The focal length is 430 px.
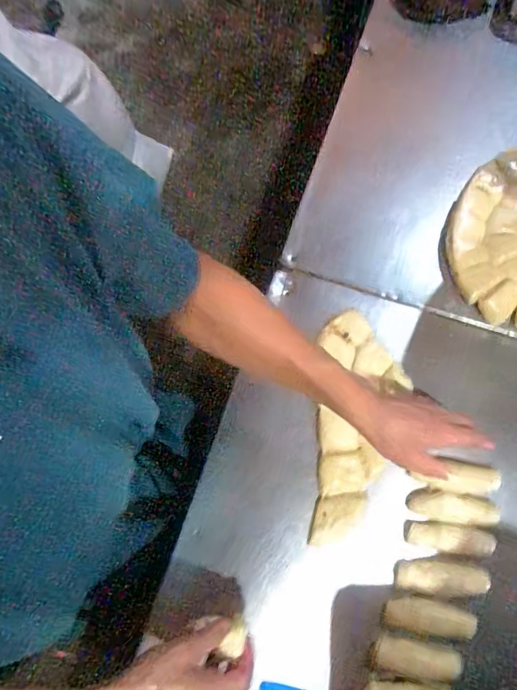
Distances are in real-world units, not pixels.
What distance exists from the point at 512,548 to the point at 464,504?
3.35 inches

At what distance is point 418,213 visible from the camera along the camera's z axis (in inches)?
32.76

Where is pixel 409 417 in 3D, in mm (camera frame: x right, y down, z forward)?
(148, 73, 393)

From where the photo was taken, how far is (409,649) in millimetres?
416

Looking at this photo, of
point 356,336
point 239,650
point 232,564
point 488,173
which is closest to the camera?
point 239,650

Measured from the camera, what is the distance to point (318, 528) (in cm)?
47.0

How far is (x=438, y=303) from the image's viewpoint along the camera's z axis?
0.578 meters

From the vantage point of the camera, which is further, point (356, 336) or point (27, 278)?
point (356, 336)

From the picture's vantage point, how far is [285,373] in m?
0.408

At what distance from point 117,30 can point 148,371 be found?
27.1 cm

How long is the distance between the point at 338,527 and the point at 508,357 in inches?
13.12

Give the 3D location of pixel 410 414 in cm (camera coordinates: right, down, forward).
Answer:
(15.0, 7.0, 39.5)

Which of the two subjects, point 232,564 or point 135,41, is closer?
point 135,41

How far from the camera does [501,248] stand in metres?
0.576

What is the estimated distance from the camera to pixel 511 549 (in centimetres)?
45.1

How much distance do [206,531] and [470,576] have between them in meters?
0.319

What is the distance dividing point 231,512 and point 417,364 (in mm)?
337

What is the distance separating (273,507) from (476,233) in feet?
1.518

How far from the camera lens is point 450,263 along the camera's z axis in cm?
58.6

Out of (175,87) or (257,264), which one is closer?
(175,87)

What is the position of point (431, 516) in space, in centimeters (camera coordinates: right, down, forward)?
(20.9, 20.7, 46.4)

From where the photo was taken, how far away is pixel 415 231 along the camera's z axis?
82.9 centimetres

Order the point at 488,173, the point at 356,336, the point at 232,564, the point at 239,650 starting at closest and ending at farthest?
the point at 239,650, the point at 232,564, the point at 356,336, the point at 488,173
